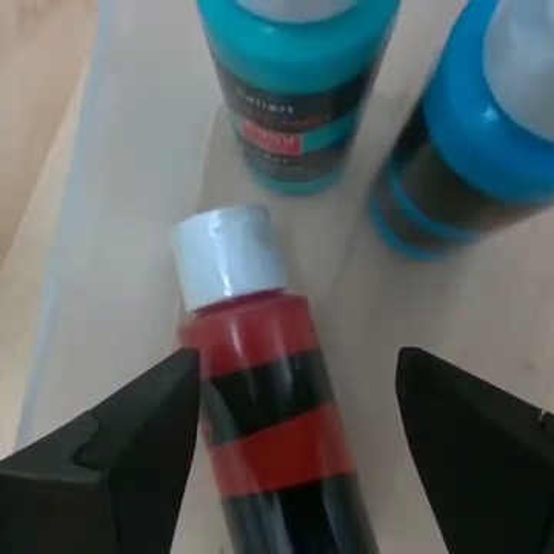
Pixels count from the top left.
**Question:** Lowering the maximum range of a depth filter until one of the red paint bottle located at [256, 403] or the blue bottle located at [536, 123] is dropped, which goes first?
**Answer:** The red paint bottle.

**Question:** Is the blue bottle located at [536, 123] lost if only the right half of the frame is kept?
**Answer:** No.

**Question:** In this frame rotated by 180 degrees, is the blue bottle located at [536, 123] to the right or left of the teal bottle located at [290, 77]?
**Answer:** Left.

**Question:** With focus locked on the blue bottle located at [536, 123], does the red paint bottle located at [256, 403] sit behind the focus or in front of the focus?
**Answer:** Behind the focus.

